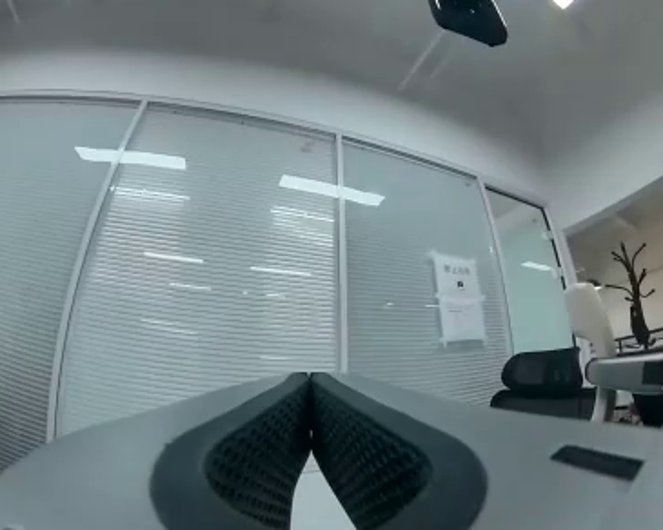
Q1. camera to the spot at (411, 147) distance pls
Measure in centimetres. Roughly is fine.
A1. About 166cm.

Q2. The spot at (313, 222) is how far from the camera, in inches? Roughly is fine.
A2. About 49in.

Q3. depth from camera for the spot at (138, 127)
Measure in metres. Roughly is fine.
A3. About 1.06m.

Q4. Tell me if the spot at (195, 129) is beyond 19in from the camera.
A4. Yes.

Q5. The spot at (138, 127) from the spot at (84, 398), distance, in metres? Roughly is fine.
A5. About 1.22m.

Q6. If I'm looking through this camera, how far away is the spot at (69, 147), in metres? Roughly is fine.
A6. About 0.90m.

